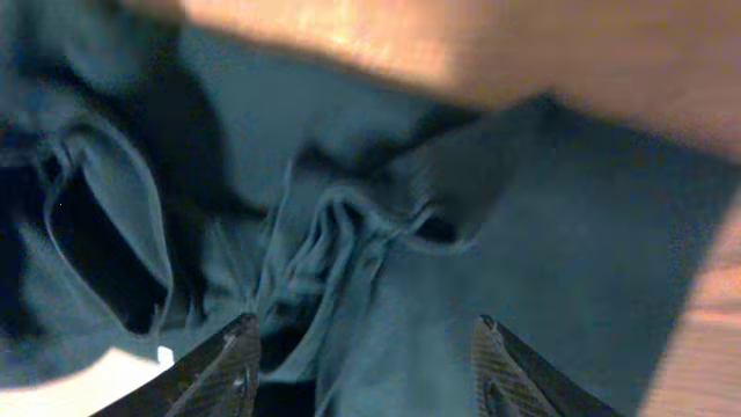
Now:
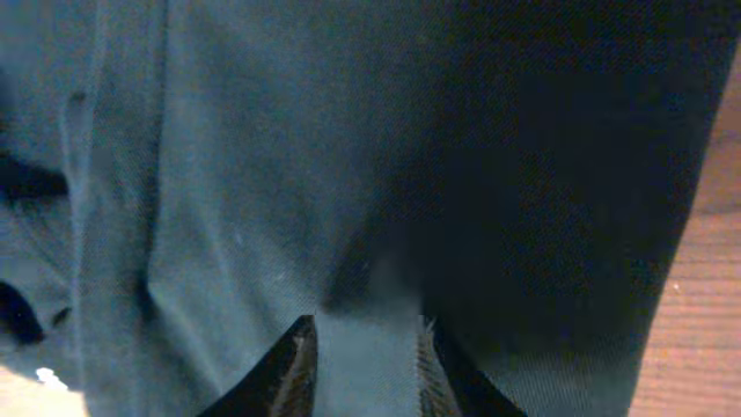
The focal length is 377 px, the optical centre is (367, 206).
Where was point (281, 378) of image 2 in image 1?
on the gripper
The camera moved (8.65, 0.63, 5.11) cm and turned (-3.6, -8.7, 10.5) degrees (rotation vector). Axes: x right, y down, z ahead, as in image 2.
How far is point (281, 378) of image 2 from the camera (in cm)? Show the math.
Match in image 1: it moves with the camera, so can't triangulate
Depth ≈ 7.0 cm
